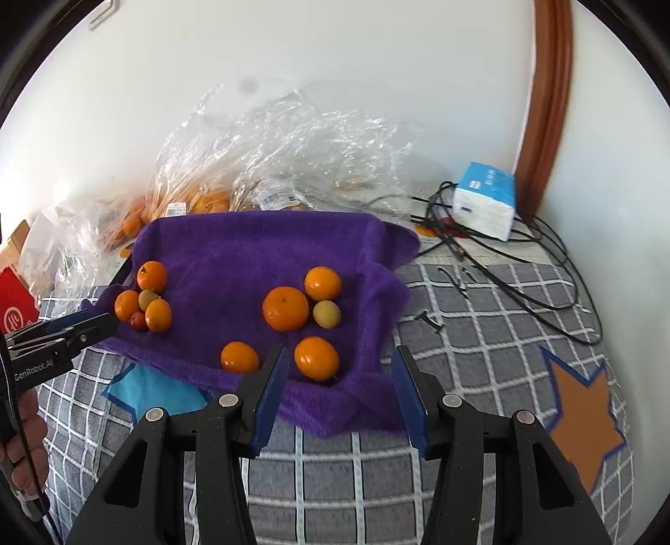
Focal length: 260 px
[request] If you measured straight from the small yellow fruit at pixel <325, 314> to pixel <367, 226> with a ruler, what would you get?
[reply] 11.6cm
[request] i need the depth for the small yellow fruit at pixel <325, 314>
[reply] 21.7cm
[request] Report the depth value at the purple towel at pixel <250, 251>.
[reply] 30.1cm
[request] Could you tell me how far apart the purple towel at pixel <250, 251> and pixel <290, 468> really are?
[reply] 24.2cm
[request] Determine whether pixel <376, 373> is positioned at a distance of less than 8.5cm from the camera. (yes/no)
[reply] No
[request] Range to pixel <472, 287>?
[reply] 25.7cm
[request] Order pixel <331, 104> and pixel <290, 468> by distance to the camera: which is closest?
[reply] Pixel <290, 468>
